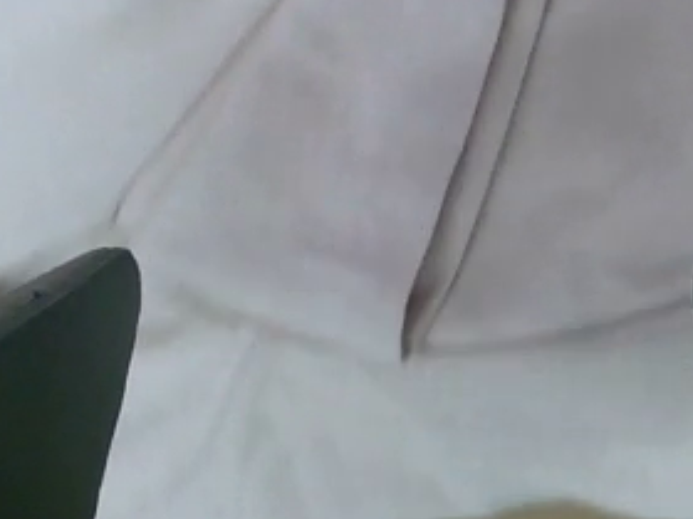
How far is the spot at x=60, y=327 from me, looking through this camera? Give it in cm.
13cm
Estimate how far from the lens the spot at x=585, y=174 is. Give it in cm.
23cm
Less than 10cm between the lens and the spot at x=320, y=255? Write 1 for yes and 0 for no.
0
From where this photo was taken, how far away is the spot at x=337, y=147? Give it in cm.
25cm
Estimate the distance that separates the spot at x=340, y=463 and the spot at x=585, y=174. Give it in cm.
11cm
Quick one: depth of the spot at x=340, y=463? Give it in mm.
284mm
